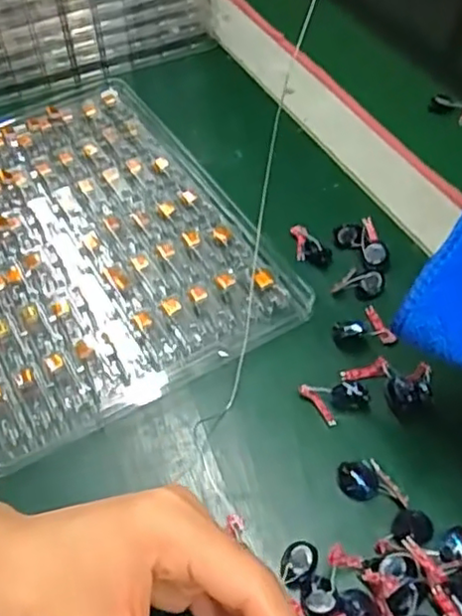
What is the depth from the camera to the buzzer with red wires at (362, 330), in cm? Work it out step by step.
Edge pixels: (337, 347), (384, 322)
Physical size across the line of sight ≈ 2.9 cm
Size in pixels = √((384 − 337)² + (347 − 322)²) = 53 px
Focal length ≈ 650 px
Distance from the camera = focal length × physical size ÷ size in pixels = 650 × 2.9 ÷ 53 = 35.6 cm
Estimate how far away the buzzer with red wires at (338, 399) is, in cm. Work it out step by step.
Edge pixels: (300, 396), (368, 390)
Physical size across the line of sight ≈ 3.5 cm
Size in pixels = √((368 − 300)² + (396 − 390)²) = 68 px
Distance from the camera = focal length × physical size ÷ size in pixels = 650 × 3.5 ÷ 68 = 33.5 cm
